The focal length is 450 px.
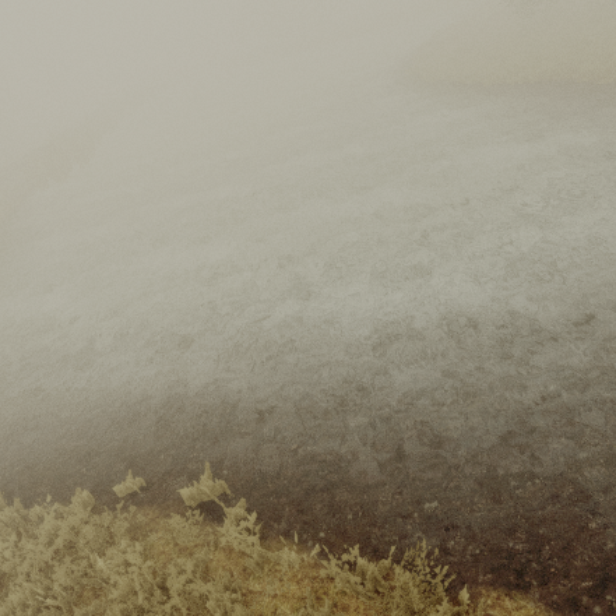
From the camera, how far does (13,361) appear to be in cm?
1077

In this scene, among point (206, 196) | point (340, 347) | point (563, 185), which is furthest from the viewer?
point (206, 196)

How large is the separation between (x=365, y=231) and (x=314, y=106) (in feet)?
54.1

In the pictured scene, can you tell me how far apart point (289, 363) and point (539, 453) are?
13.3ft

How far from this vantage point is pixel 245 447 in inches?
258

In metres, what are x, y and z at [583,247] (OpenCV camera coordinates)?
(5.07, -1.11, 8.14)

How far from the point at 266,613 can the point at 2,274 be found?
1623cm

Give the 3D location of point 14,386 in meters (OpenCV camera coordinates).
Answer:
(-6.36, 1.69, 9.82)

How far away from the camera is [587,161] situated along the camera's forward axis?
35.2ft

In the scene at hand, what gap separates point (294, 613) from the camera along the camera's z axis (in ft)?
15.1

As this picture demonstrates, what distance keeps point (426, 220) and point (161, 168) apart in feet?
55.8

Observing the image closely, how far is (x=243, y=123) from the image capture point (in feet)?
87.8

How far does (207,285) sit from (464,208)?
653cm

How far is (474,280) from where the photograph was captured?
830 cm

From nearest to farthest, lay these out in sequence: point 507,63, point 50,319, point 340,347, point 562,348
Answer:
point 562,348 → point 340,347 → point 50,319 → point 507,63

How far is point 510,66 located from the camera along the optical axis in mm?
18226

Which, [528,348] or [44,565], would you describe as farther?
[528,348]

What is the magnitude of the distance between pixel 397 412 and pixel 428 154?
1040 cm

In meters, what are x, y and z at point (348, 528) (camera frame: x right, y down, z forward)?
(0.47, 2.52, 5.14)

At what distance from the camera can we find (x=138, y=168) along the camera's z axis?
24.7 metres

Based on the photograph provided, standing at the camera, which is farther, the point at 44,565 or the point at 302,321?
the point at 302,321

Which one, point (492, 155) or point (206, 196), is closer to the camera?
point (492, 155)
